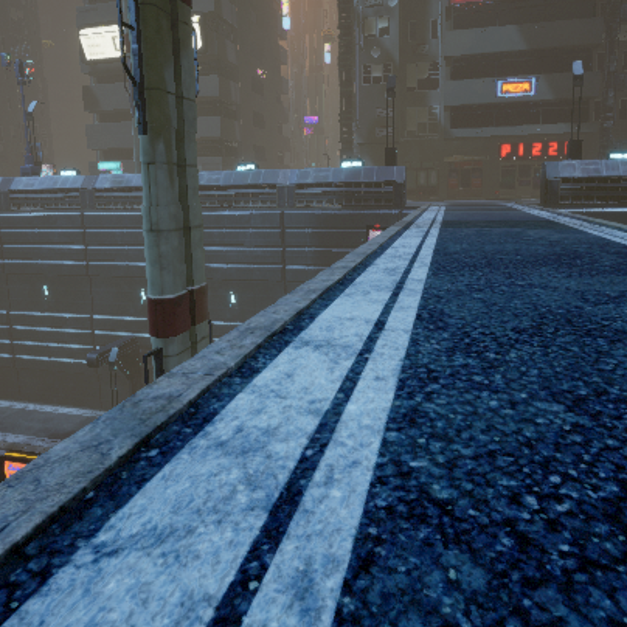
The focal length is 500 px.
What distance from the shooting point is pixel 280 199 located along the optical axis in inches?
995

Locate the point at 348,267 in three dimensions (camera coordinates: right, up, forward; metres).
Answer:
(0.40, 0.54, 5.54)

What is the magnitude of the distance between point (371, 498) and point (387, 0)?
3669cm

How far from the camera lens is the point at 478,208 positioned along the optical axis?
65.0 ft

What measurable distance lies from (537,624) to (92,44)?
150 ft

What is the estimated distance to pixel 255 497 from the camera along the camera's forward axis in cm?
154

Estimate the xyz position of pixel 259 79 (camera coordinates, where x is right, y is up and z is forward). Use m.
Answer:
(-4.91, 21.71, 43.91)

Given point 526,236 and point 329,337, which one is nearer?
point 329,337

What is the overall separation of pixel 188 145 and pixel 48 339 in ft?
72.4

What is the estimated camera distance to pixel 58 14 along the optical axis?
75180mm

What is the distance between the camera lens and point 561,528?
4.47ft

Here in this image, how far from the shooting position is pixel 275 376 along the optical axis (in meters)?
2.53

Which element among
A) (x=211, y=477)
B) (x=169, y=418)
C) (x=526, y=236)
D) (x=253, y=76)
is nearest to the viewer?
(x=211, y=477)

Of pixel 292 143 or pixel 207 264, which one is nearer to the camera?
pixel 207 264

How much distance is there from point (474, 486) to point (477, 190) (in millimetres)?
35558

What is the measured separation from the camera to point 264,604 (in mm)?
1163

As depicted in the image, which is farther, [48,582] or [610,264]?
[610,264]

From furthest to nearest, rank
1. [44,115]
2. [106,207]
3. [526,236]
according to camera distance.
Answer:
[44,115]
[106,207]
[526,236]

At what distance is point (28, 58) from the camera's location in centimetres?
5183

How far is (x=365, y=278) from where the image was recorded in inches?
201

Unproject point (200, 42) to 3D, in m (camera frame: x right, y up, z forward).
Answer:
(-8.32, 20.19, 35.07)

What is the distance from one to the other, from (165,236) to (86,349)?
66.2 ft

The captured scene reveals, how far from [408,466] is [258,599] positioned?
26.4 inches
